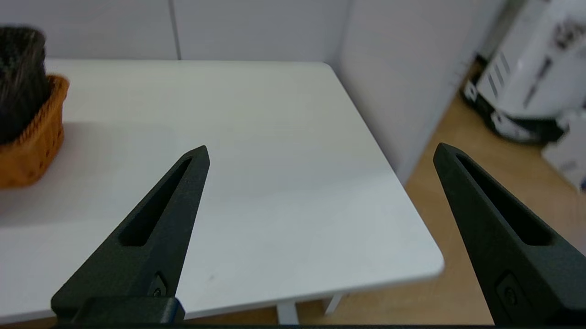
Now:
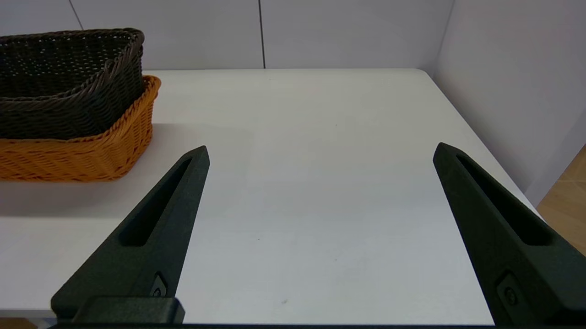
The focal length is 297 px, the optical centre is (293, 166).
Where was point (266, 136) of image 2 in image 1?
[186, 132]
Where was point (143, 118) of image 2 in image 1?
[53, 122]
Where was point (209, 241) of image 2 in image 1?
hidden
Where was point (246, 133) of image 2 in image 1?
[166, 129]
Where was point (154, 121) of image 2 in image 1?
[63, 122]
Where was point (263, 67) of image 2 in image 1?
[178, 59]
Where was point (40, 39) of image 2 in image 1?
out of view
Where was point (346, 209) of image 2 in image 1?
[260, 196]
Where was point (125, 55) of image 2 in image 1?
[27, 61]
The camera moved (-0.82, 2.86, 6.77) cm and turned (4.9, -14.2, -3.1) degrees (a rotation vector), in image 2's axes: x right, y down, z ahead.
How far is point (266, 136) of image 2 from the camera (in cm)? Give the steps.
Match in image 1: (186, 132)
Lens distortion: small
Without the rotation = (186, 132) rotated by (-4.9, 14.2, 3.1) degrees = (265, 155)
Disparity in y = 155 - 136 = 19 px
Pixels from centre = 155 - 166 = -11 px
Depth = (focal length * move down - pixels from centre * move ahead) / disparity = (297 * 2.86 - (-11) * 6.77) / 19 = (849.42 - (-74.47)) / 19 = 923.89 / 19 = 48.6 cm
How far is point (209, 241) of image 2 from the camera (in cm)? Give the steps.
Match in image 1: hidden, so can't triangulate
Depth ~ 32.4 cm
